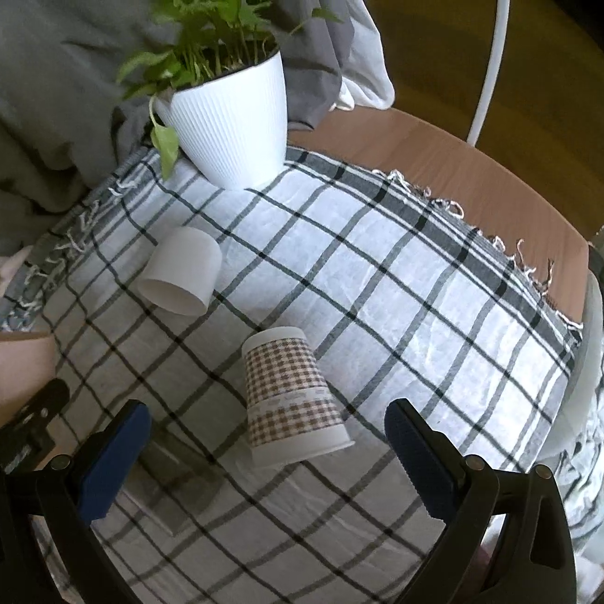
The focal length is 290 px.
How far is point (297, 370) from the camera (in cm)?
18.7
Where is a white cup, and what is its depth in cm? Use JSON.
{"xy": [181, 272], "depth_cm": 22.4}
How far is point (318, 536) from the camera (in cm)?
18.7
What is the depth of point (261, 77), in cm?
18.8
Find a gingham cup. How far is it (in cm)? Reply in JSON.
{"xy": [291, 395], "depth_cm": 17.6}
